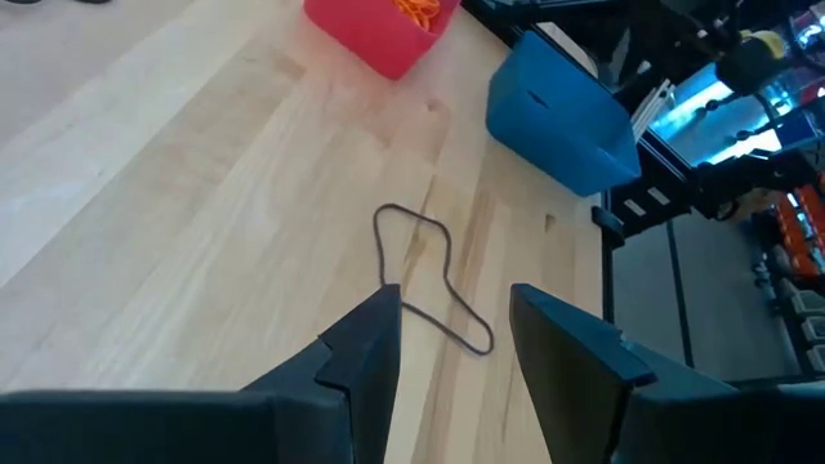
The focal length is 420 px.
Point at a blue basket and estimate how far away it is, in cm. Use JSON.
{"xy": [569, 103], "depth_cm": 54.0}
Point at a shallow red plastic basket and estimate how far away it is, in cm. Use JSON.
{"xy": [377, 31], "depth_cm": 37.1}
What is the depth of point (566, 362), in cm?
7.5
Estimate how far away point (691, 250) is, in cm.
262.1
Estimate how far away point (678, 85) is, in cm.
56.1
